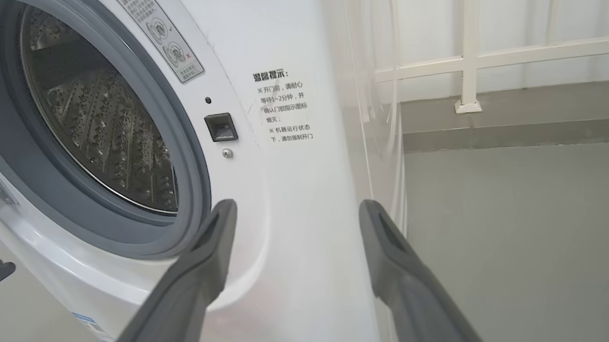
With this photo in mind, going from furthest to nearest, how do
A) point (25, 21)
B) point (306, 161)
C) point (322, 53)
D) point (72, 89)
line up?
point (72, 89)
point (25, 21)
point (306, 161)
point (322, 53)

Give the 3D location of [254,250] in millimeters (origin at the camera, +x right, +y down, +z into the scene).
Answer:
(-46, 75, 289)

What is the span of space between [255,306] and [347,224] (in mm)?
159

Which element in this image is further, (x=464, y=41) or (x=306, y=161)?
(x=464, y=41)

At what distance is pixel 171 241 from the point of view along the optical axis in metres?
0.34

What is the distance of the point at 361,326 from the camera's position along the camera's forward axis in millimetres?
287

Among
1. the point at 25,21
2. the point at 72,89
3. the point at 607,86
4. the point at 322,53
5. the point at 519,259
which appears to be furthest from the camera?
the point at 607,86

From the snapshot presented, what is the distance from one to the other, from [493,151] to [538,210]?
259mm

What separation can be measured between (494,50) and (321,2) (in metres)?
0.92

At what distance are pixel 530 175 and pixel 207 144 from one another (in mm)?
864

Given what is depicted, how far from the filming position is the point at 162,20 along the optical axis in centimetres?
19.8

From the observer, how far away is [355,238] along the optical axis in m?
0.23

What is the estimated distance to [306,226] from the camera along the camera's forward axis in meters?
0.24

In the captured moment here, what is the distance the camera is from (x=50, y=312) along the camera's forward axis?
706 mm

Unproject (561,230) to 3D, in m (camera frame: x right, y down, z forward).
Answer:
(0.527, 0.123, 0.648)

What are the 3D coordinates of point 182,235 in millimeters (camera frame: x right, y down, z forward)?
(-130, 70, 324)

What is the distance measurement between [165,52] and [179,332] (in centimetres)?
20.3

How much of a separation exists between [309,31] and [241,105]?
6.4 centimetres

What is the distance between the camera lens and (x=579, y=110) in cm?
85.1

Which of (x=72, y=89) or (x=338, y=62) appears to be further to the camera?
(x=72, y=89)

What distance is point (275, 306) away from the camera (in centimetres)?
30.8

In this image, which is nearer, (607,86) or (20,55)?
(20,55)

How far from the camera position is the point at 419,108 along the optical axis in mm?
1029
